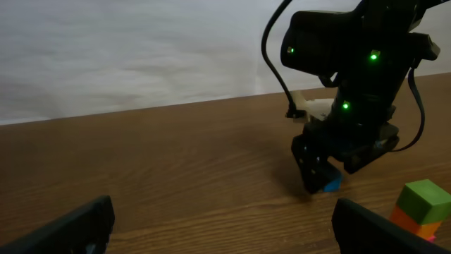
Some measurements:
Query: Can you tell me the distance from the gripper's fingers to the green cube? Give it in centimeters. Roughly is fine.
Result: 22
